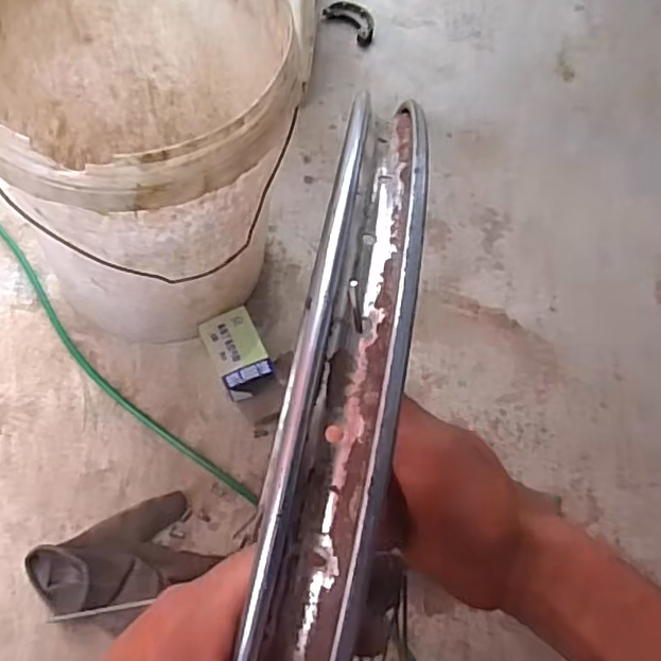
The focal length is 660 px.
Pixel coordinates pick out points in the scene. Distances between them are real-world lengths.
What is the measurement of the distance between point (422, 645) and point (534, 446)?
255 millimetres

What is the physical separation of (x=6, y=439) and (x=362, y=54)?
79.1 cm

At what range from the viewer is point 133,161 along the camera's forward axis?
1.547 ft

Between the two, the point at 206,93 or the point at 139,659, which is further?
the point at 206,93

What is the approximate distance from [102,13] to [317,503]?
2.113 feet

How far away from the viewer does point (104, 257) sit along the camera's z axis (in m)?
0.601

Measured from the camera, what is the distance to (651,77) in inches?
44.35

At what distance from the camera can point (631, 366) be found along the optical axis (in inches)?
34.39

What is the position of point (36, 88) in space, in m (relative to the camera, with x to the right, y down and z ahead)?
(-0.322, -0.265, 0.675)

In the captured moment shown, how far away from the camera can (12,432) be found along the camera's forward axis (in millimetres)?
717

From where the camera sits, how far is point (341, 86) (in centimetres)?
102.5

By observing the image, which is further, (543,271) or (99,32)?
(543,271)

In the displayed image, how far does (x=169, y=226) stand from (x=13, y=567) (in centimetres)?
38.6

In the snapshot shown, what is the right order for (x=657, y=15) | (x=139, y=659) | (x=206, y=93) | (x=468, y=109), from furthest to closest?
(x=657, y=15), (x=468, y=109), (x=206, y=93), (x=139, y=659)

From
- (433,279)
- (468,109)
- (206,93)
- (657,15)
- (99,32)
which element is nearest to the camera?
(99,32)

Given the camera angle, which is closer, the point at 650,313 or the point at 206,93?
the point at 206,93

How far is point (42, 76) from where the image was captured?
26.64 inches

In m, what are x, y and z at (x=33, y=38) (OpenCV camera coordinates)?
(-0.309, -0.303, 0.638)

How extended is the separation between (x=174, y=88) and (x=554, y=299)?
565 mm

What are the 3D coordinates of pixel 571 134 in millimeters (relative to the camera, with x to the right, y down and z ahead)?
(369, -305, 1023)

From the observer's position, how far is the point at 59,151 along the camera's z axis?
0.761 meters

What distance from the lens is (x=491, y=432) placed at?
0.799 meters

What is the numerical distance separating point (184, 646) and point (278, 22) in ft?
1.801
